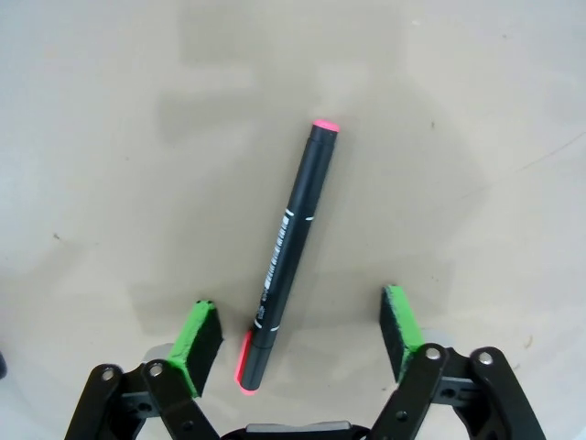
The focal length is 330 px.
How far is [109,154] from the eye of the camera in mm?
110

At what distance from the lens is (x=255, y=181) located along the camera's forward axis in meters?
0.116

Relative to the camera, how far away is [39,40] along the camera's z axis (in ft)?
0.292

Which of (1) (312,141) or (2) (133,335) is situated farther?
(2) (133,335)

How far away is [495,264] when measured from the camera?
133 millimetres

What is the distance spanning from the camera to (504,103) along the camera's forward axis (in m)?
0.104

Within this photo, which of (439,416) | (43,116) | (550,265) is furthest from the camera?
(439,416)

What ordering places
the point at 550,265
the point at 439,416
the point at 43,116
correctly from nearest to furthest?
the point at 43,116 < the point at 550,265 < the point at 439,416

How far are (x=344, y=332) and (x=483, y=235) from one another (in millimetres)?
75

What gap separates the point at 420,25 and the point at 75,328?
0.208 m

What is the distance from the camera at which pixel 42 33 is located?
88 millimetres

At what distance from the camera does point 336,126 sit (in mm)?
108

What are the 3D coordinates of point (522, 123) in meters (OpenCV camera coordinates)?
(0.092, -0.042, 0.107)

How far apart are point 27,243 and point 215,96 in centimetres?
11.6

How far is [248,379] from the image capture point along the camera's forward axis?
146 millimetres

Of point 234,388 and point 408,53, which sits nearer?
point 408,53

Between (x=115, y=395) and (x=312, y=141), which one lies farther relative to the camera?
(x=312, y=141)

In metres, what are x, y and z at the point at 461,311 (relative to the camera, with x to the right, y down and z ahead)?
(0.081, 0.041, 0.143)

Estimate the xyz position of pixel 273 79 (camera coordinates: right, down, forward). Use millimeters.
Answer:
(-7, -48, 102)

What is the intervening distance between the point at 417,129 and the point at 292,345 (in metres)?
0.106

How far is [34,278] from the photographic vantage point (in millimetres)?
132

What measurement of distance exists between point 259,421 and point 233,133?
15.8 centimetres

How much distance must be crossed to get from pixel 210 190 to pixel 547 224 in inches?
5.93
